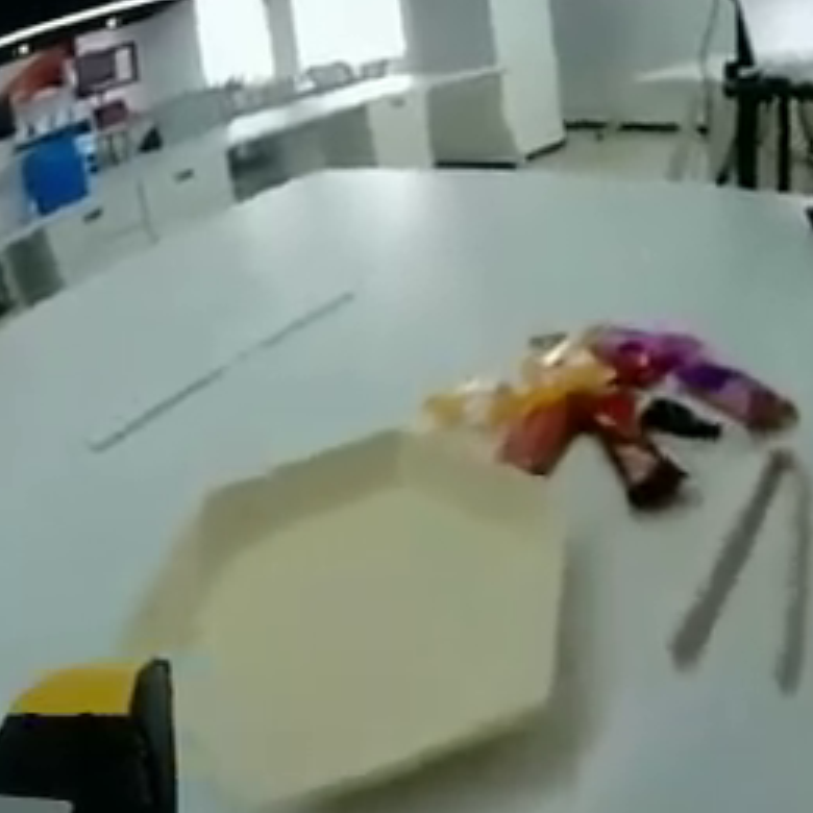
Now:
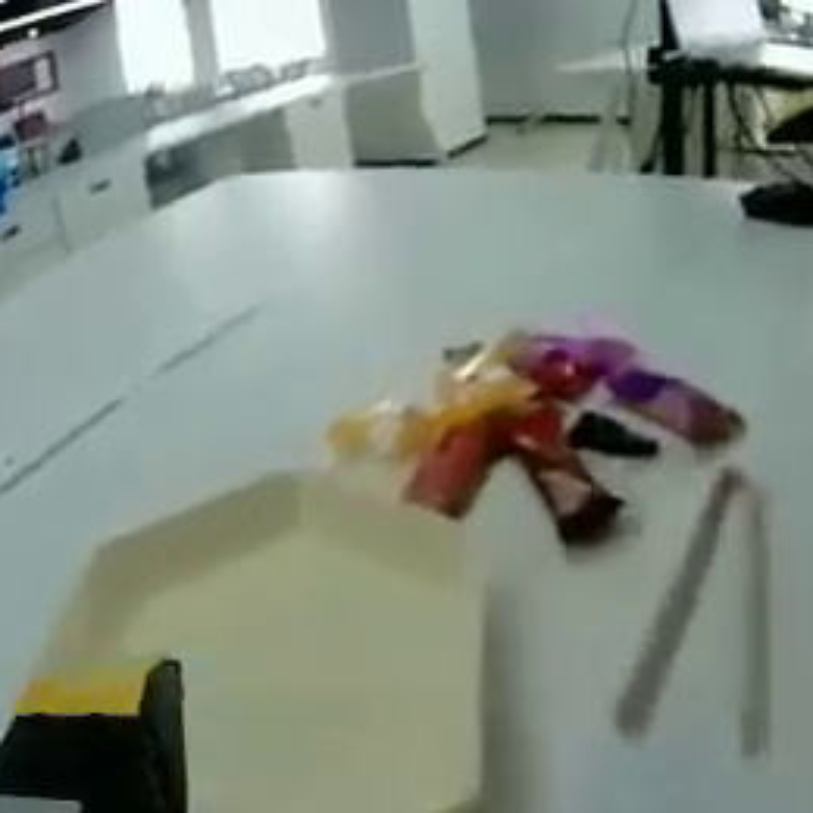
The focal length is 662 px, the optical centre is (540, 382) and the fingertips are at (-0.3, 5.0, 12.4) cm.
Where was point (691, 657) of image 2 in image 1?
[739, 606]
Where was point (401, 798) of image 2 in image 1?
[477, 700]
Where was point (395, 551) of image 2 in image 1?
[486, 503]
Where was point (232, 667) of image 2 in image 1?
[326, 599]
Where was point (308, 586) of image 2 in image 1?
[402, 533]
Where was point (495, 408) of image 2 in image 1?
[577, 389]
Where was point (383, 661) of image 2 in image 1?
[470, 594]
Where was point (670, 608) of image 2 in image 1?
[723, 564]
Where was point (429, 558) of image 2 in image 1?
[517, 509]
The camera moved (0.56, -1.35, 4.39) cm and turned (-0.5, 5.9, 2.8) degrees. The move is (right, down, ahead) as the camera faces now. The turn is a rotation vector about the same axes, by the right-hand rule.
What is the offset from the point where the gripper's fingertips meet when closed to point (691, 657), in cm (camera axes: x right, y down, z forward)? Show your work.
In image 1: (739, 606)
Lens distortion: too large to triangulate
Estimated depth ≈ 23.7 cm
Right of the camera ≈ 5.9 cm
Down from the camera ≈ 10.7 cm
Offset = (right, down, depth) - fingertips = (5.9, 10.7, 23.7) - (-0.3, 5.0, 12.4) = (6.2, 5.7, 11.3) cm
If I closed now, would that point be between the fingertips? no
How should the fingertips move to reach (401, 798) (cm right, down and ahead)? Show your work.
In image 1: (477, 700)
Lens distortion: too large to triangulate
Estimated depth ≈ 18.3 cm
Right of the camera ≈ -4.6 cm
Down from the camera ≈ 13.7 cm
Offset = (right, down, depth) - fingertips = (-4.6, 13.7, 18.3) - (-0.3, 5.0, 12.4) = (-4.3, 8.7, 5.9) cm
If I closed now, would that point be between the fingertips? no
